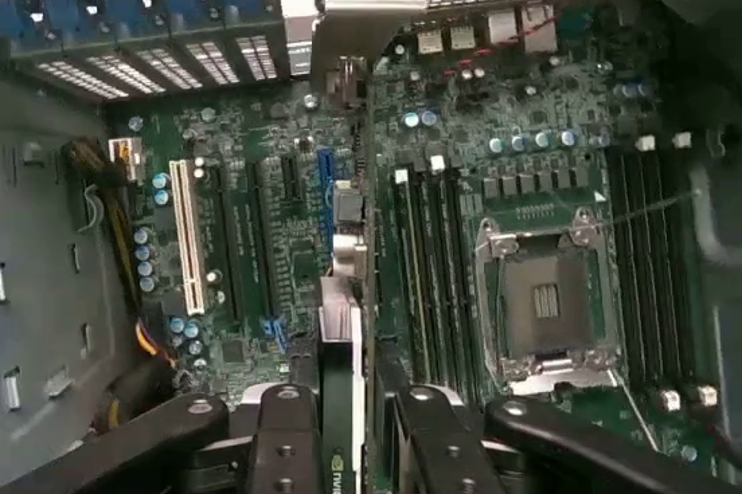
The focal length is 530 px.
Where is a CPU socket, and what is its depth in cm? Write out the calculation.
Pixel: (547, 301)
Edge pixels: (537, 229), (555, 385)
Apparent size = √((555 − 537)² + (385 − 229)²) = 157 px
Real size ≈ 8.7 cm
Distance = focal length × real size ÷ apparent size = 530 × 8.7 ÷ 157 = 29.4 cm
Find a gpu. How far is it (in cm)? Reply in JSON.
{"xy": [343, 329], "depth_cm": 14.2}
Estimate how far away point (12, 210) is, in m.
0.200
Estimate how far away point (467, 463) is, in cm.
8.0
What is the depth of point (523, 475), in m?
0.093
